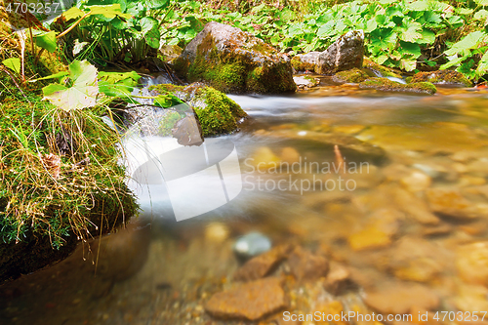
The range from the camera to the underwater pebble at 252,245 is 87.0 centimetres.
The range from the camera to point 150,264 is 82.8 centimetres.
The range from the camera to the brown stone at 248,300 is 73.6 centimetres.
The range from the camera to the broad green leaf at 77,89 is 75.9 centimetres.
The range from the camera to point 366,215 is 93.9 centimetres.
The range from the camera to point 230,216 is 98.4 centimetres.
